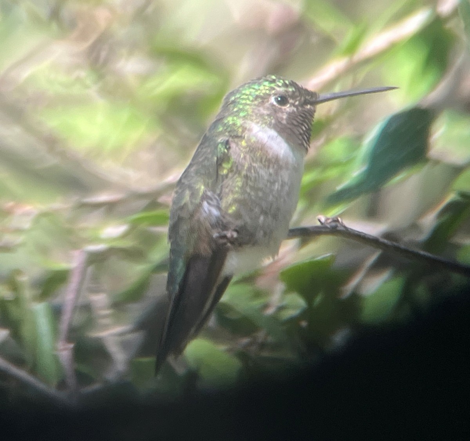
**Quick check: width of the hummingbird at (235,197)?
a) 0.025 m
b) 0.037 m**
a

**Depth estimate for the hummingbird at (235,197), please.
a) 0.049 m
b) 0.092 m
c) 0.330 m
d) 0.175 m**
d

